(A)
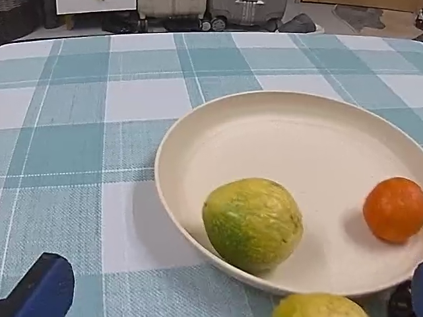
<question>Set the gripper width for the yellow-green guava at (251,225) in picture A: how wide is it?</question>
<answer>~6.0 centimeters</answer>
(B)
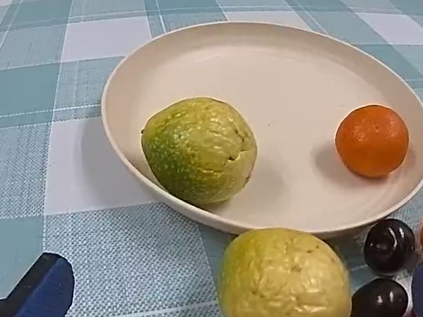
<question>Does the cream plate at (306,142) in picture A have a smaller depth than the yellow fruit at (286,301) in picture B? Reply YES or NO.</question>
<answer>NO</answer>
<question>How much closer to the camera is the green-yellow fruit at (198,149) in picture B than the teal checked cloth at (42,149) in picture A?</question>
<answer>13.6 centimeters</answer>
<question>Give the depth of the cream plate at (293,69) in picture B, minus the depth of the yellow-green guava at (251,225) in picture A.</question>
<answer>11.8 centimeters</answer>
